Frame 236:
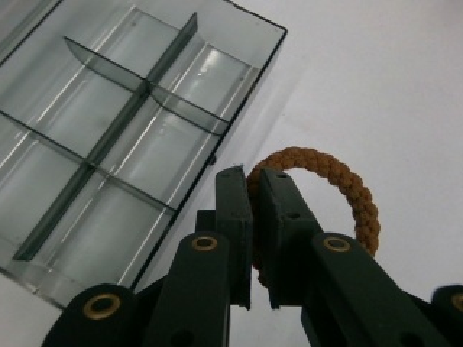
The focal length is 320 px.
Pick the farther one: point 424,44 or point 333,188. point 424,44
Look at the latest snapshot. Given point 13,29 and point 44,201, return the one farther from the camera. point 13,29
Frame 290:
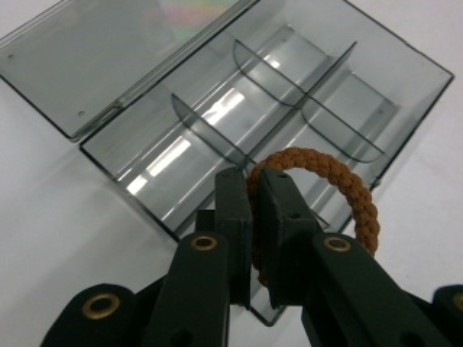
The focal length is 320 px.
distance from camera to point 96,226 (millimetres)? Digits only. 183
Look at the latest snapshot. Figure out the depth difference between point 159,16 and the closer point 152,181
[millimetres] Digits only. 41
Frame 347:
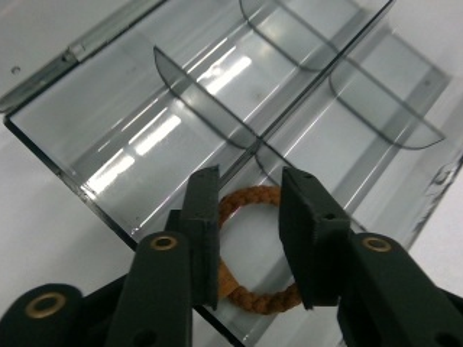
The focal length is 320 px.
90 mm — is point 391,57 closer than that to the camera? no
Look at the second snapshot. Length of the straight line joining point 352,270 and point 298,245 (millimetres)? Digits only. 16
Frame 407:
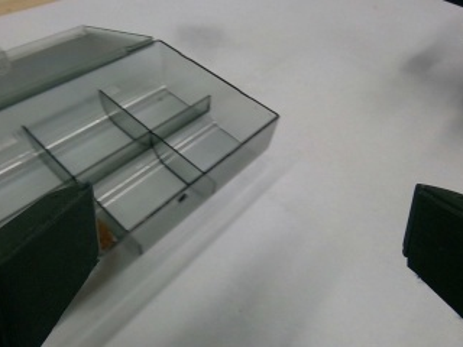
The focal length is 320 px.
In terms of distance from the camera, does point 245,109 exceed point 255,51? no
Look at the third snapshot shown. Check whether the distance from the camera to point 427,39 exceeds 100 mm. yes
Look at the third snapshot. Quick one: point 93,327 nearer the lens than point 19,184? yes
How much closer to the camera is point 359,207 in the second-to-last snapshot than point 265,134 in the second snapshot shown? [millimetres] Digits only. 58
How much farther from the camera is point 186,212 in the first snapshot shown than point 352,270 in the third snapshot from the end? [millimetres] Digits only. 119
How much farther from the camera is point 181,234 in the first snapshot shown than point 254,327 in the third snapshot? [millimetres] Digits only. 57
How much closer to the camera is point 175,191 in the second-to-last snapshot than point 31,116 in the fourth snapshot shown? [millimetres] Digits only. 67
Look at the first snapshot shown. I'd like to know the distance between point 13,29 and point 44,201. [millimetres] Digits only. 127
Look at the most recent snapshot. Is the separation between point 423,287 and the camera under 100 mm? no
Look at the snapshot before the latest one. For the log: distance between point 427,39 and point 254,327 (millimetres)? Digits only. 187
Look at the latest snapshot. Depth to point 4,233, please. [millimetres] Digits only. 60
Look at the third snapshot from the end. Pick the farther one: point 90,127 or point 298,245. point 90,127
